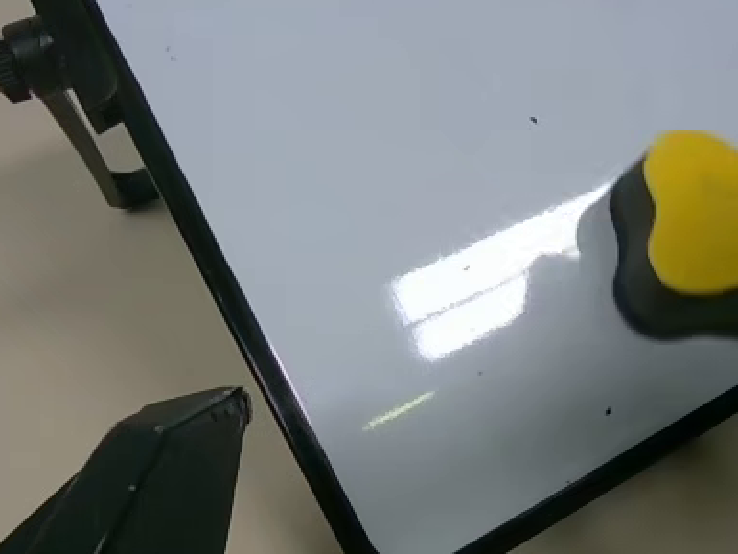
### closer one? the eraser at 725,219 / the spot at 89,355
The eraser at 725,219.

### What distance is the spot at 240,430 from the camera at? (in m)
About 0.106 metres.

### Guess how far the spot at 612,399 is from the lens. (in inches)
About 5.5 inches.

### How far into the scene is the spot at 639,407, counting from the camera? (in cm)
About 14.1 centimetres.

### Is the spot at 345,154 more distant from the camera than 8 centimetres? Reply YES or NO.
YES.

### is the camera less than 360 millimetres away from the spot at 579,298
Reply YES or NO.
YES.

